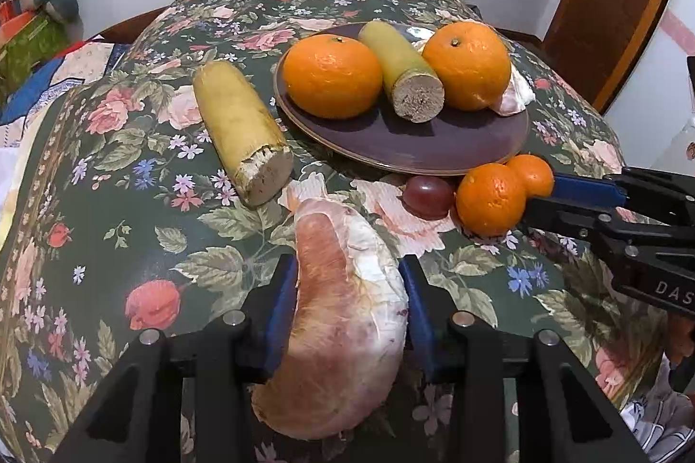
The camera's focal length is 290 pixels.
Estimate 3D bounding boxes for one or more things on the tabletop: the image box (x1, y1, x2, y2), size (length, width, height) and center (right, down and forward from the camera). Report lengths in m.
red grape: [401, 175, 454, 220]; [0.025, 0.017, 0.019]; [0.040, -0.015, 0.145] m

